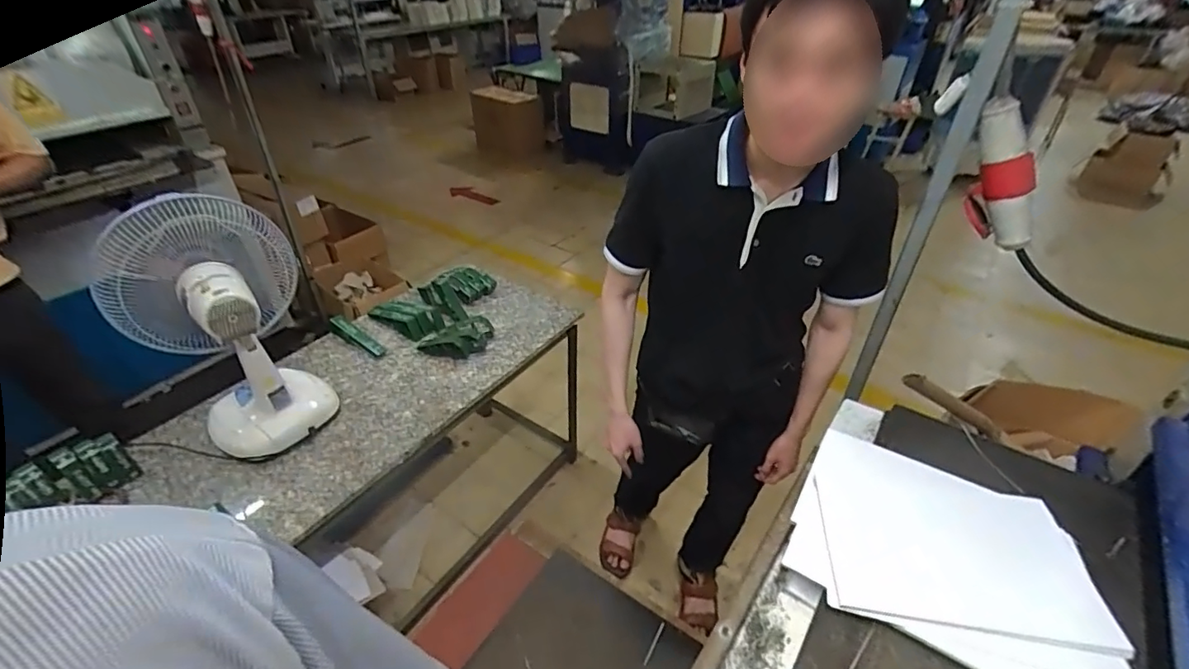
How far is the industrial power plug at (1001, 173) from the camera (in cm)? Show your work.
Endpoints: (1012, 96), (995, 244)
True size ≈ 23.3 cm
Apparent size = √((1012 − 995)² + (244 − 96)²) = 149 px
Focal length ≈ 530 px
Depth = focal length × true size ÷ apparent size = 530 × 23.3 ÷ 149 = 82.9 cm
